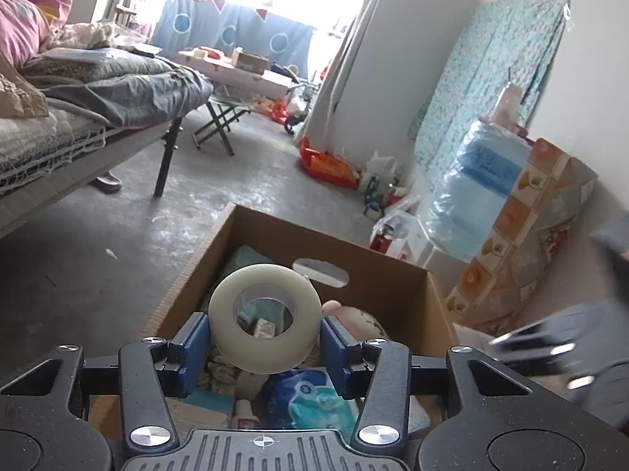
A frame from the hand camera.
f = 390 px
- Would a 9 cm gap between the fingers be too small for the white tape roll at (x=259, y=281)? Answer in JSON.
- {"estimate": false}
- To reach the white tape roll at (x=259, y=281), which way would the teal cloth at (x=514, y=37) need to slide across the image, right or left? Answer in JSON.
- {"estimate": "left"}
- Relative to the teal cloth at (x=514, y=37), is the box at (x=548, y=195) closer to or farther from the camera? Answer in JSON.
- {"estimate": "closer"}
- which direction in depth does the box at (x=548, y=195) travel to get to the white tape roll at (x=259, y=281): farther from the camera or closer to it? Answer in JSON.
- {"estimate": "closer"}
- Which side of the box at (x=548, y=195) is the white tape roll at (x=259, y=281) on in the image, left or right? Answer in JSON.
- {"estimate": "left"}
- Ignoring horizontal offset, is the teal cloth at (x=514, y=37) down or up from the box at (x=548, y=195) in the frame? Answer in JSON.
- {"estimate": "up"}
